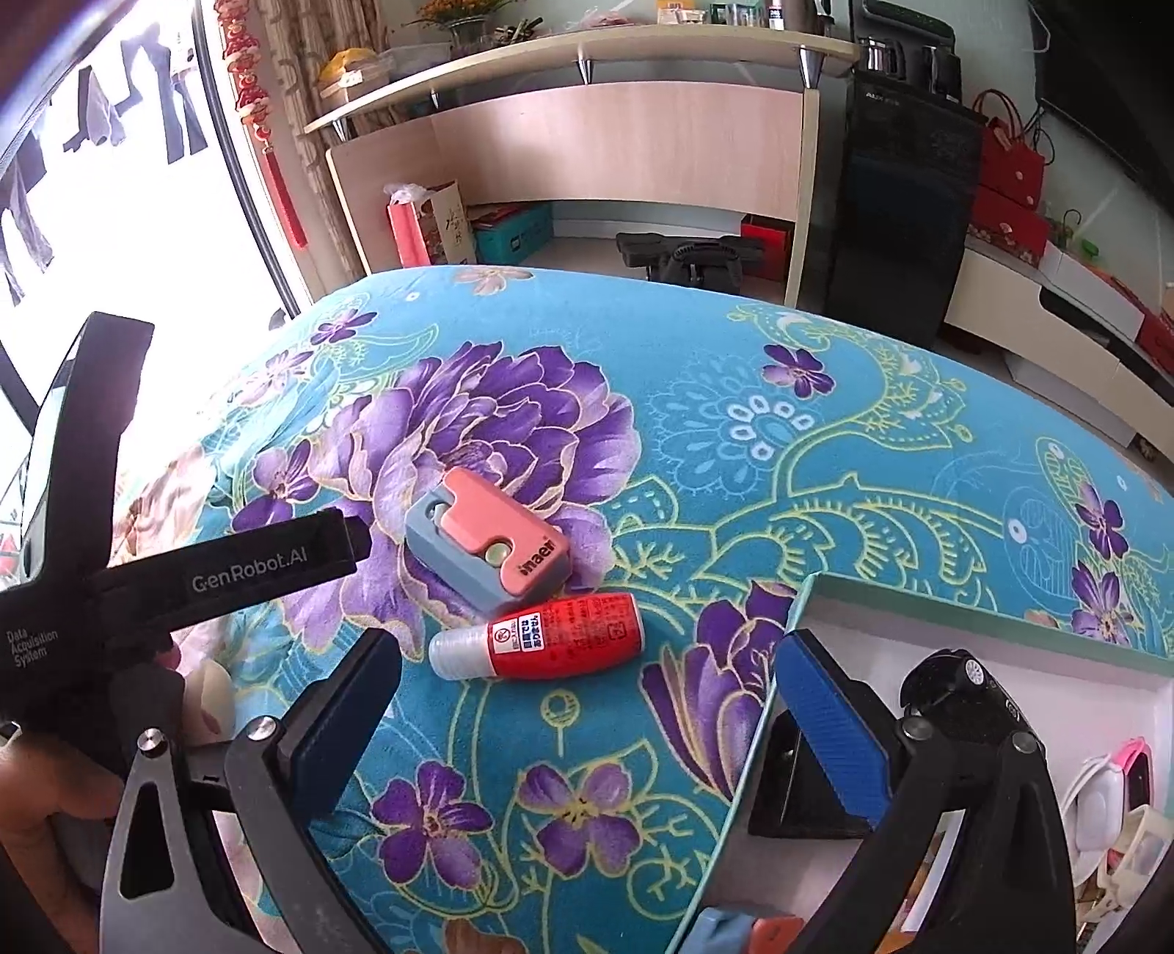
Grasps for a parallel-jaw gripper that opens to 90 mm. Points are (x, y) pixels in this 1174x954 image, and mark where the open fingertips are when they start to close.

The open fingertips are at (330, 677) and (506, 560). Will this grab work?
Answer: No

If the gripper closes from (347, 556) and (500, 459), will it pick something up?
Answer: No

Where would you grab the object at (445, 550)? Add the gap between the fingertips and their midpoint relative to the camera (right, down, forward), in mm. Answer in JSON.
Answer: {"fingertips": [[402, 663], [576, 526]], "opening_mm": 90, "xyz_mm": [-37, 35, 171]}

